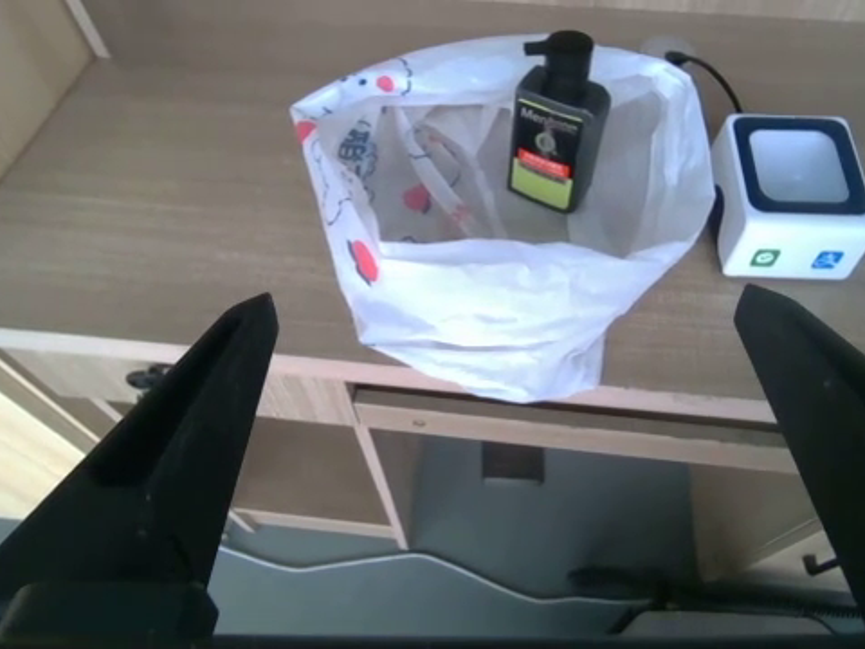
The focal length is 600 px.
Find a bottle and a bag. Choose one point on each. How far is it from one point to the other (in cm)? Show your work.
Bottle: at (563, 101), depth ≈ 41.1 cm
Bag: at (491, 282), depth ≈ 34.0 cm
Offset in the image plane ≈ 14.4 cm
Depth offset = 41.1 - 34.0 = 7.1 cm
Straight-line distance = √(offset in the image plane² + depth offset²) = √(14.4² + 7.1²) = 16.1 cm
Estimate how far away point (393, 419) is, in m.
0.533
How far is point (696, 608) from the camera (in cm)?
98.9
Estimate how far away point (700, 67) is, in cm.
61.0
